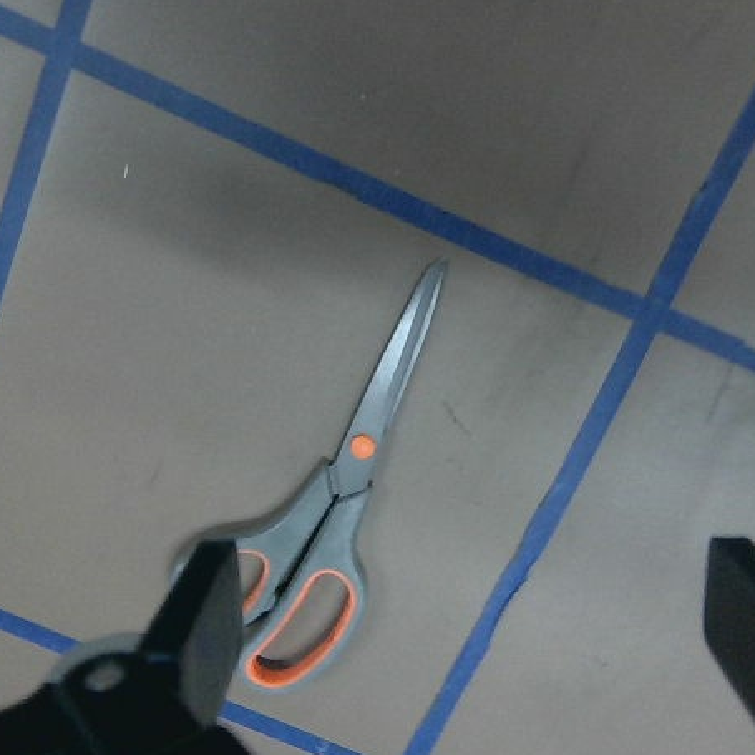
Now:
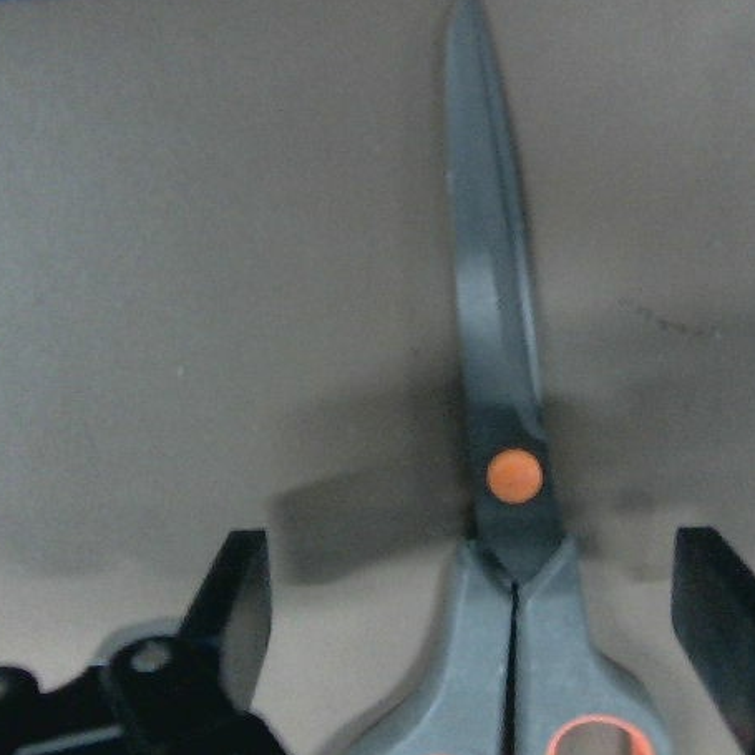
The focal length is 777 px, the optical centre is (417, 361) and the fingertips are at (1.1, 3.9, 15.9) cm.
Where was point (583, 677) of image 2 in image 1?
[343, 551]
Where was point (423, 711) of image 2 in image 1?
[266, 529]
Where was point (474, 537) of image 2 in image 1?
[331, 465]
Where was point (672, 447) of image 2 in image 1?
[434, 473]
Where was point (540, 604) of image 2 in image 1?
[343, 508]
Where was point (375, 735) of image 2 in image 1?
[237, 532]
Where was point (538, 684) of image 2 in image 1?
[323, 543]
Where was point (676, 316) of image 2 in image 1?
[461, 420]
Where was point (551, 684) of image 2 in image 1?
[328, 546]
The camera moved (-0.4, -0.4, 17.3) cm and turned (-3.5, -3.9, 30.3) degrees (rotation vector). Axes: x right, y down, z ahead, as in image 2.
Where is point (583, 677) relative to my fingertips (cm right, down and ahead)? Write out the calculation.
Same point in image 1: (343, 551)
Lens distortion: small
Without the rotation = (343, 551) rotated by (3.5, 3.9, -30.3) degrees = (487, 501)
Parallax in y = 501 - 677 = -176 px
Pixels from centre = 501 - 361 = 140 px
Depth = (focal length * move down - pixels from centre * move ahead) / parallax = (777 * (-0.4) - 140 * 17.3) / (-176) = (-310.8 - 2422) / (-176) = -2732.8 / (-176) = 15.5 cm
Right of the camera = (x - centre x) * depth / focal length = (583 - 417) * 15.5 / 777 = 3.3 cm
Down from the camera = (y - centre y) * depth / focal length = (677 - 361) * 15.5 / 777 = 6.3 cm
Offset = (right, down, depth) - fingertips = (3.3, 6.3, 15.5) - (1.1, 3.9, 15.9) = (2.2, 2.4, -0.4) cm
Between the fingers? no
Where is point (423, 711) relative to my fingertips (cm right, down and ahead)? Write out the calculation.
Same point in image 1: (266, 529)
Lens distortion: small
Without the rotation = (266, 529) rotated by (3.5, 3.9, -30.3) degrees = (410, 519)
Parallax in y = 519 - 711 = -192 px
Pixels from centre = 519 - 361 = 158 px
Depth = (focal length * move down - pixels from centre * move ahead) / parallax = (777 * (-0.4) - 158 * 17.3) / (-192) = (-310.8 - 2733.4) / (-192) = -3044.2 / (-192) = 15.9 cm
Right of the camera = (x - centre x) * depth / focal length = (423 - 417) * 15.9 / 777 = 0.1 cm
Down from the camera = (y - centre y) * depth / focal length = (711 - 361) * 15.9 / 777 = 7.2 cm
Offset = (right, down, depth) - fingertips = (0.1, 7.2, 15.9) - (1.1, 3.9, 15.9) = (-1.0, 3.3, 0.0) cm
Between the fingers? no
